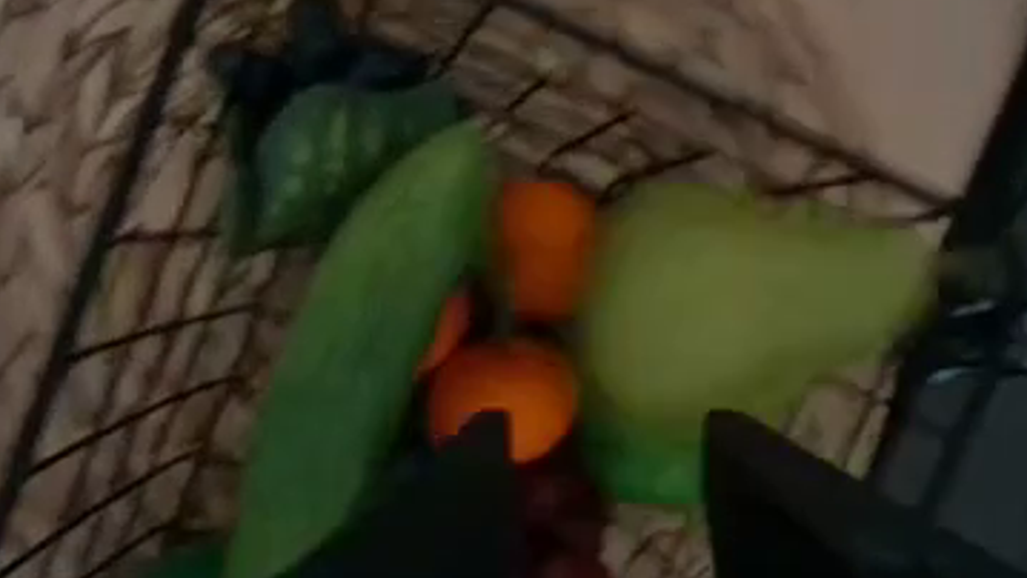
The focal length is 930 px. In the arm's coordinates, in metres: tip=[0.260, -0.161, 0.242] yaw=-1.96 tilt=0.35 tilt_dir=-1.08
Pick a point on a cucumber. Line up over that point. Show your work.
Cucumber: at (407, 241)
Going straight down, the gripper lands at: (444, 315)
Error right in the image ≈ -0.015 m
Error up in the image ≈ 0.023 m
Image right, in the arm's axes = (cos(yaw), sin(yaw)) = (cos(-1.96), sin(-1.96)) = (-0.379, -0.925)
Image up, in the arm's axes = (-sin(yaw), cos(yaw)) = (0.925, -0.379)
Move = error right * image right + error up * image up = -0.015 * (-0.379, -0.925) + 0.023 * (0.925, -0.379) = (0.027, 0.005) m
Goal = tip + move = (0.260, -0.161) + (0.027, 0.005) = (0.287, -0.156) m
Length of the move = sqrt(0.027^2 + 0.005^2) = 0.027 m
Lined up already (within 0.02 m)? 0.027 >= 0.02, so no
